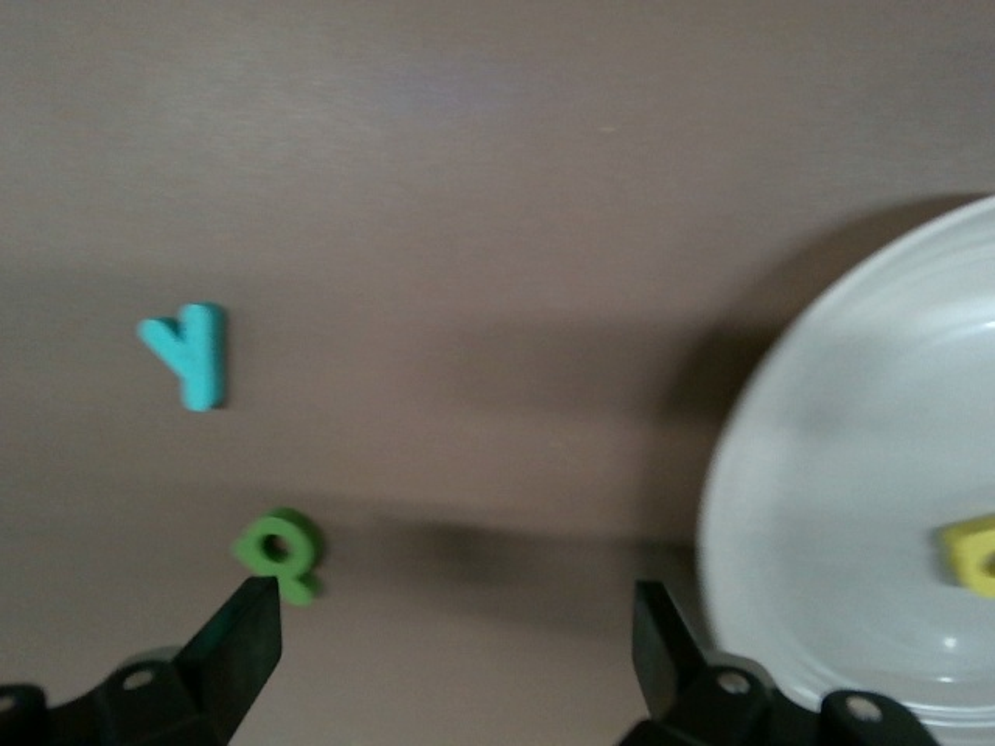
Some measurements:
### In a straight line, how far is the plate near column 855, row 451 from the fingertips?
0.128 m

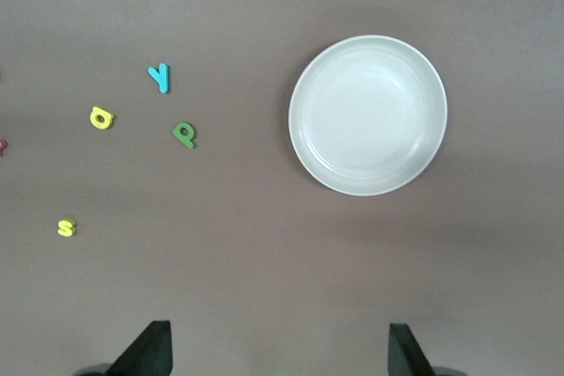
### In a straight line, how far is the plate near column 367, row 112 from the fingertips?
0.366 m

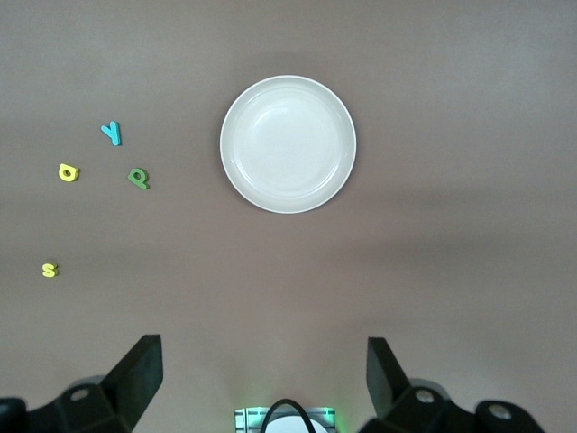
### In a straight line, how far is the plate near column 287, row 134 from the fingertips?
0.401 m

